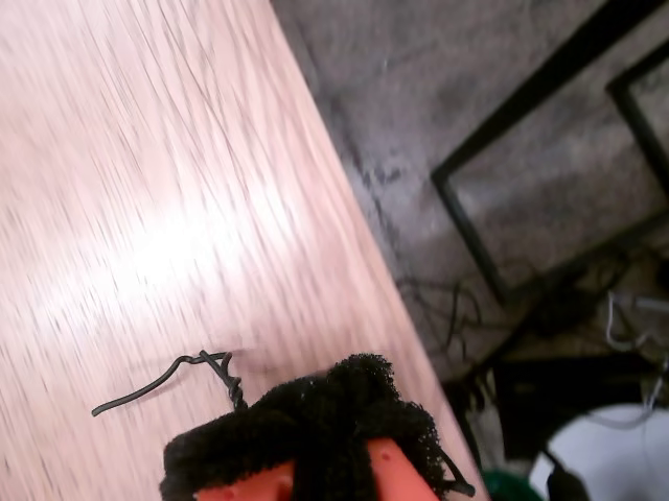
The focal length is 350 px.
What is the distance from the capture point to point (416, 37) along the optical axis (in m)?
0.675

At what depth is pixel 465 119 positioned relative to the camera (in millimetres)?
680

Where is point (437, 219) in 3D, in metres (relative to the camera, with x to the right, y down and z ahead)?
(0.255, -0.057, 0.683)

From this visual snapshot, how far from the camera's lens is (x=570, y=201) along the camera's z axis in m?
0.680

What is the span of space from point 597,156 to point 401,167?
1.239 ft

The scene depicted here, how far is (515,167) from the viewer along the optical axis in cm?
68.0

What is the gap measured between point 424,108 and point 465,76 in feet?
0.316

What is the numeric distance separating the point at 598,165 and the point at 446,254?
0.338 m

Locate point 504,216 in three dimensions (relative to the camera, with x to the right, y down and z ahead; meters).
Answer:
(0.381, -0.063, 0.680)

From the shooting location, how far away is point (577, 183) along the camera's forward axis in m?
0.680

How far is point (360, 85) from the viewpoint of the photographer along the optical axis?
0.677 meters

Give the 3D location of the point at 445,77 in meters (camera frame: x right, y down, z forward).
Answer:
(0.268, -0.327, 0.678)

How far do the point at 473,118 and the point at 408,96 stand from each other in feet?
0.429

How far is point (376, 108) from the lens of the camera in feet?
2.228

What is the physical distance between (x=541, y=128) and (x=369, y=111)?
0.331 metres

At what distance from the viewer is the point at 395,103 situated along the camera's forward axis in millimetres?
679

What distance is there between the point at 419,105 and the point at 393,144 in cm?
8.8

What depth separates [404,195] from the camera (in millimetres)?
682
